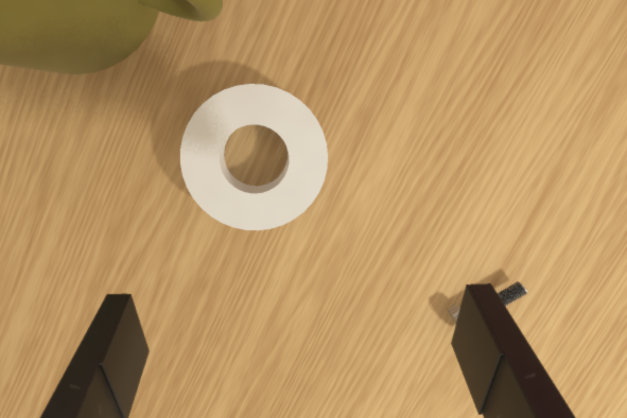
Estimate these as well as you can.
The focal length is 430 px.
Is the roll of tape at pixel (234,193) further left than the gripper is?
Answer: Yes.
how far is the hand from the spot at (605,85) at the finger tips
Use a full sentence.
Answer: From the end effector fingertips to the spot at (605,85) it is 20.5 cm.
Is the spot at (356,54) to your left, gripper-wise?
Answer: No.
